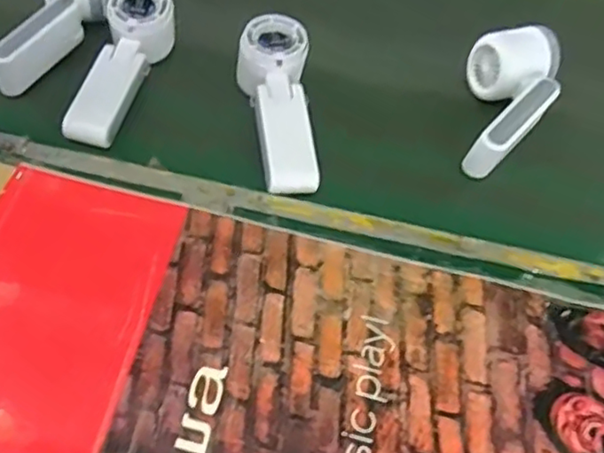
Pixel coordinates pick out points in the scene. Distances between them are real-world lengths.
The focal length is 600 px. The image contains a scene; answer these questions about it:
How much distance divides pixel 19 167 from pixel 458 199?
1.585ft

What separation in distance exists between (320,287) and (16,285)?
0.707ft

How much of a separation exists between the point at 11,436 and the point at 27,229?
15.4cm

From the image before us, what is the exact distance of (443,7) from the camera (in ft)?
2.475

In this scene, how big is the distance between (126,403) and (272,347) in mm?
104

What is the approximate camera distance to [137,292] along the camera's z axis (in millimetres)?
407

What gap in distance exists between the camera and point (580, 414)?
1.384 feet

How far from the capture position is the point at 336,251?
46.3cm

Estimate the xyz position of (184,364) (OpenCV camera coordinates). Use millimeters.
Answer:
(-77, 91, 385)

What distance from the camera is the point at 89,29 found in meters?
0.574

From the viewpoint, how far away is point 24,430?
337 millimetres

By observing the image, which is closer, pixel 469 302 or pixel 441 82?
pixel 469 302

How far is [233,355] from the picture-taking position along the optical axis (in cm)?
39.5

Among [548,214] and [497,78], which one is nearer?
[497,78]

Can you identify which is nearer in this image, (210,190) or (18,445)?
(18,445)

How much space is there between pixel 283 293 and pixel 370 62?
0.406 meters

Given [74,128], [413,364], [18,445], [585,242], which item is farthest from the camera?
[585,242]

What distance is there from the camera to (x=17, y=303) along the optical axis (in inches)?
15.28

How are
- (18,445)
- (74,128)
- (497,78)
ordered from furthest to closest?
(497,78) > (74,128) > (18,445)

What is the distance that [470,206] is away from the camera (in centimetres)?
72.8

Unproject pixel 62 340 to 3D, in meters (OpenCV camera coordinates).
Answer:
(-0.159, 0.076, 0.377)

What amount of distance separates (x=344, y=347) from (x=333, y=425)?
5.6 centimetres

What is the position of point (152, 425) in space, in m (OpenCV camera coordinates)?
(-0.093, 0.124, 0.355)
